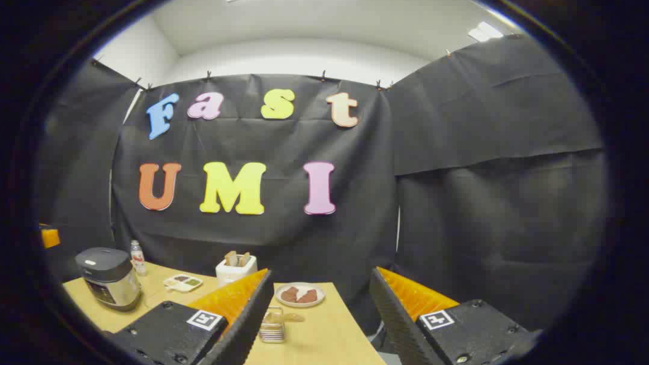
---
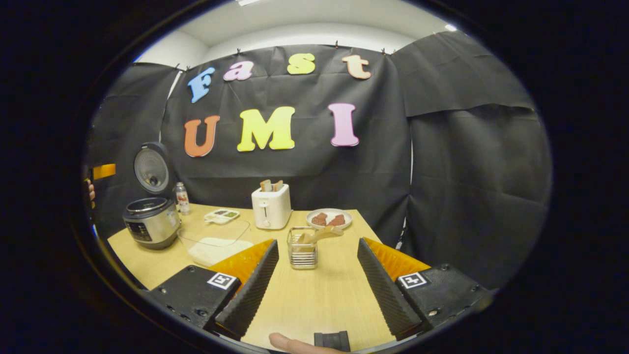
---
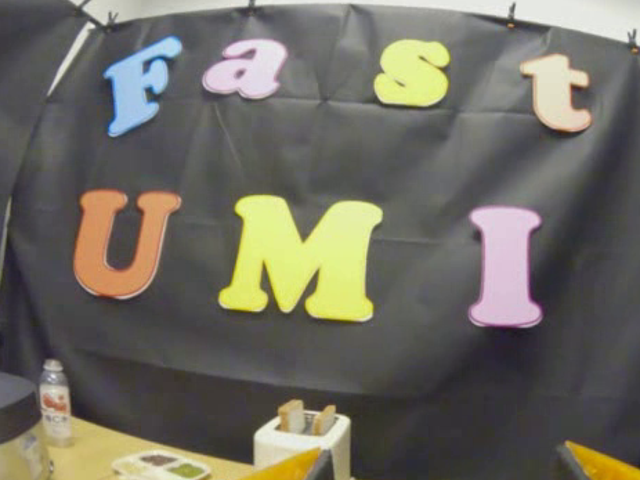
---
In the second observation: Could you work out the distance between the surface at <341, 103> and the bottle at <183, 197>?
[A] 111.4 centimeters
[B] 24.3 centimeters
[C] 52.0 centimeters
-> [A] 111.4 centimeters
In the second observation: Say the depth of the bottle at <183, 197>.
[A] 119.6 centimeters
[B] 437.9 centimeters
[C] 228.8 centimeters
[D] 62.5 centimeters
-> [D] 62.5 centimeters
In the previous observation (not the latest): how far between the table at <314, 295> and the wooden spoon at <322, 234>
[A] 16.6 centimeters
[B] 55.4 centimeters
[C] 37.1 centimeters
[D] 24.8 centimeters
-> [A] 16.6 centimeters
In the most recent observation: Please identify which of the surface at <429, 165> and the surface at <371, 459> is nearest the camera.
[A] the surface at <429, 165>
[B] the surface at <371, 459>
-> [B] the surface at <371, 459>
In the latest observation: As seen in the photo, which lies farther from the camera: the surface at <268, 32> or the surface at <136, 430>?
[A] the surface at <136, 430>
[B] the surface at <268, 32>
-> [B] the surface at <268, 32>
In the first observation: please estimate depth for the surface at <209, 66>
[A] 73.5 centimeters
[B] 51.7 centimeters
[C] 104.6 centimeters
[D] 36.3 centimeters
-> [C] 104.6 centimeters
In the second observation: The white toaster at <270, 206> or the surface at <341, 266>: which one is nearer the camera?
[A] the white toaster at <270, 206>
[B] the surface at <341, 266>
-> [B] the surface at <341, 266>
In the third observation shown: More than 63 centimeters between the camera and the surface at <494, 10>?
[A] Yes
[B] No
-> [A] Yes
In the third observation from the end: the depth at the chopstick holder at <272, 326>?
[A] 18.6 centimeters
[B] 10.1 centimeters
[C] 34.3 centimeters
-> [C] 34.3 centimeters
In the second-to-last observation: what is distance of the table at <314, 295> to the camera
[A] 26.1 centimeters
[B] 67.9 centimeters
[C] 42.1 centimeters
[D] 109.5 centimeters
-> [A] 26.1 centimeters
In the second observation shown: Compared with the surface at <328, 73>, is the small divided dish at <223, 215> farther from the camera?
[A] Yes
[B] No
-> [B] No
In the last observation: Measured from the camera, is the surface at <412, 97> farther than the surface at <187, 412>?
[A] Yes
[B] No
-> [A] Yes
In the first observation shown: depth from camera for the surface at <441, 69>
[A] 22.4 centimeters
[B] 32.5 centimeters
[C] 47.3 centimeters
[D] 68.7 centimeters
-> [D] 68.7 centimeters
